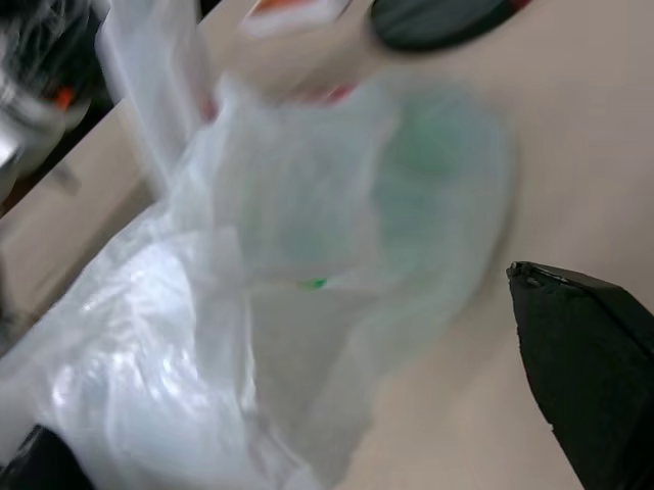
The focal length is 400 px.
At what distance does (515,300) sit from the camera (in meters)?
0.094

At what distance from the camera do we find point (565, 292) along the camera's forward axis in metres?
0.075

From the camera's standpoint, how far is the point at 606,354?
0.064 meters

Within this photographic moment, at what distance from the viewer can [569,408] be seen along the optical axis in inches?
2.91

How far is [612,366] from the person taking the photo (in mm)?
63

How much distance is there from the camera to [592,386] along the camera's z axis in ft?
0.222

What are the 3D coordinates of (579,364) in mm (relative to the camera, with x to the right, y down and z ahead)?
(46, 22, 71)

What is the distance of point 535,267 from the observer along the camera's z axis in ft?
0.291

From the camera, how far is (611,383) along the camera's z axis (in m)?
0.064

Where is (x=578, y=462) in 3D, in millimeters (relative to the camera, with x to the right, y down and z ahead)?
(46, 39, 71)

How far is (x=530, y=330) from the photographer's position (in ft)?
0.287

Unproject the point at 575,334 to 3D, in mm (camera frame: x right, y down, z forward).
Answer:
(46, 16, 72)
